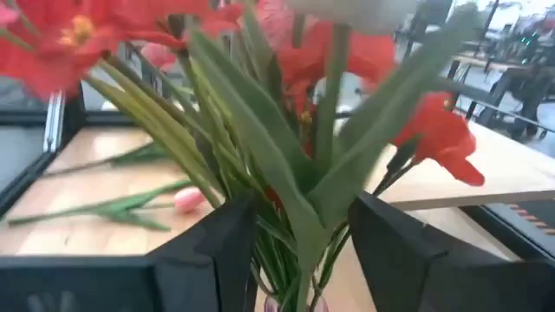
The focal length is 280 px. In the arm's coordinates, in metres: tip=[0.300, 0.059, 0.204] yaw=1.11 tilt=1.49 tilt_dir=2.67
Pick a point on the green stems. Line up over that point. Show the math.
Green stems: pixel (298, 187)
Spot straight below the gripper: (303, 201)
Gap right in the picture ≈ -0.004 m
Gap up in the picture ≈ -0.008 m, after correcting for the viewing angle (in raw pixels, the point is above the landing spot)
Picture right, in the arm's axes = (cos(yaw), sin(yaw)) = (cos(1.11), sin(1.11)) = (0.445, 0.896)
Picture up, in the arm's axes = (-sin(yaw), cos(yaw)) = (-0.896, 0.445)
Move = gap right * picture right + gap up * picture up = -0.004 * (0.445, 0.896) + (-0.008) * (-0.896, 0.445) = (0.005, -0.007) m
New position = tip + move = (0.300, 0.059) + (0.005, -0.007) = (0.305, 0.052) m
Length of the move = sqrt(0.005^2 + (-0.007)^2) = 0.009 m
Lined up to begin with (within 0.02 m)? 0.009 < 0.02, so yes
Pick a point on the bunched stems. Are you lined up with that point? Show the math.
Bunched stems: pixel (313, 208)
Spot straight below the gripper: (303, 201)
Gap right in the picture ≈ 0.002 m
Gap up in the picture ≈ -0.010 m
Picture right, in the arm's axes = (cos(yaw), sin(yaw)) = (cos(1.11), sin(1.11)) = (0.445, 0.896)
Picture up, in the arm's axes = (-sin(yaw), cos(yaw)) = (-0.896, 0.445)
Move = gap right * picture right + gap up * picture up = 0.002 * (0.445, 0.896) + (-0.010) * (-0.896, 0.445) = (0.010, -0.003) m
New position = tip + move = (0.300, 0.059) + (0.010, -0.003) = (0.310, 0.056) m
Length of the move = sqrt(0.010^2 + (-0.003)^2) = 0.010 m
Lined up (within 0.02 m)? 0.010 < 0.02, so yes
